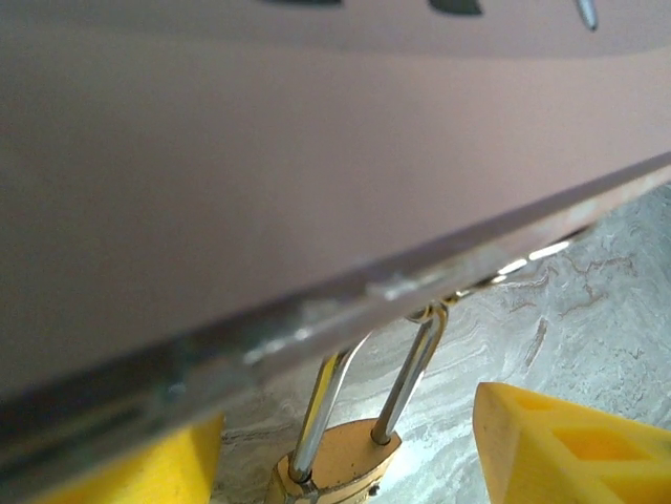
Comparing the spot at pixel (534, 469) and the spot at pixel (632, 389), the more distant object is the spot at pixel (632, 389).
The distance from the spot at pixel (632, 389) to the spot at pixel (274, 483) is 20.5 cm.
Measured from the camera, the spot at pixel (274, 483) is 8.7 cm away.
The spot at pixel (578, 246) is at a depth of 20.1 cm.
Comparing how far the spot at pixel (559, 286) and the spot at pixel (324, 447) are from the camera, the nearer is the spot at pixel (324, 447).
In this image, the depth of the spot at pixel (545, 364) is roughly 17.2 cm.
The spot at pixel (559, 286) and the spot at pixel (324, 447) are 14.4 cm apart.
